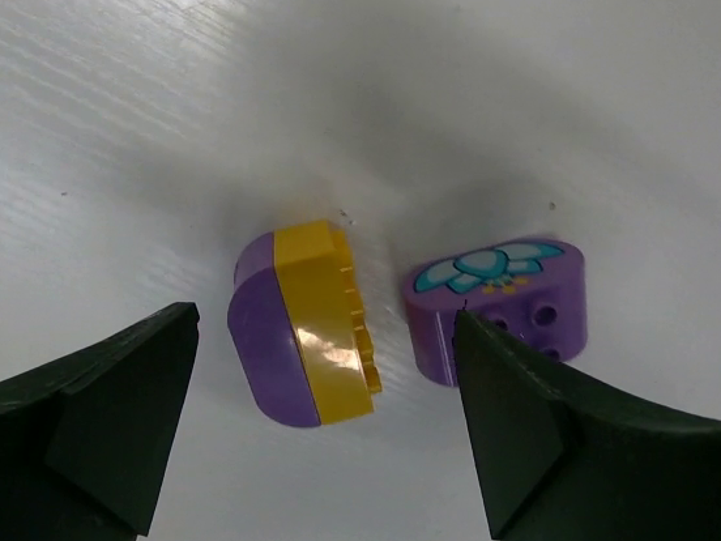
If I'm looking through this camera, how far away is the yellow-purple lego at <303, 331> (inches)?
6.5

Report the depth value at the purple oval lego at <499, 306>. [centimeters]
16.5

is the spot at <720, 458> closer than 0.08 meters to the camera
yep

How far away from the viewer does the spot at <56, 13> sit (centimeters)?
14.5

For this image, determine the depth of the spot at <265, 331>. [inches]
6.4

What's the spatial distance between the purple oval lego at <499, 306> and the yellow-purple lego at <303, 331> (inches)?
2.5

